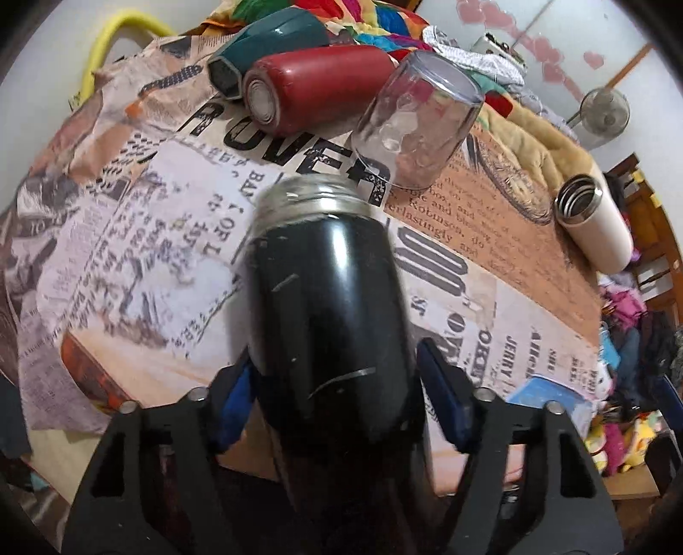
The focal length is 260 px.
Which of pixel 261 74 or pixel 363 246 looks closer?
pixel 363 246

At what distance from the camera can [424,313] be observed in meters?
0.153

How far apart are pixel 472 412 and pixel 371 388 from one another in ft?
0.114

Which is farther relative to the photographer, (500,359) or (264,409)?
(500,359)

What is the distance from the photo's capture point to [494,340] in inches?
6.41

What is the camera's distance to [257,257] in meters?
0.092

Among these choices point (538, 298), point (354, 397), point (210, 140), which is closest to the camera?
point (354, 397)

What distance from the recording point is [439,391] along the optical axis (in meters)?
0.085

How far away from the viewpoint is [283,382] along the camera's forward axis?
8.1 centimetres

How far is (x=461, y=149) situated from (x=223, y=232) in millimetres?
227

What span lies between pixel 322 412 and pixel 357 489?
0.033 metres

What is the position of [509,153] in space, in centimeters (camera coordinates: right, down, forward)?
(37.8, -27.6, 45.6)

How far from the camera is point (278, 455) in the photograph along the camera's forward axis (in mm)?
81

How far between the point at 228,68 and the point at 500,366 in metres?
0.291

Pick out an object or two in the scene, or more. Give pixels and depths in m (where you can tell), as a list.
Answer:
- clear glass (418, 124)
- red cup (316, 86): 0.131 m
- black flask cup (328, 311): 0.082 m
- teal cup (265, 43)

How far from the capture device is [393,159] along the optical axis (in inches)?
6.34

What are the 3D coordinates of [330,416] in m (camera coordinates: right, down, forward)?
(-0.004, 0.045, 0.075)

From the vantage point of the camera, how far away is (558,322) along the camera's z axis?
195 mm
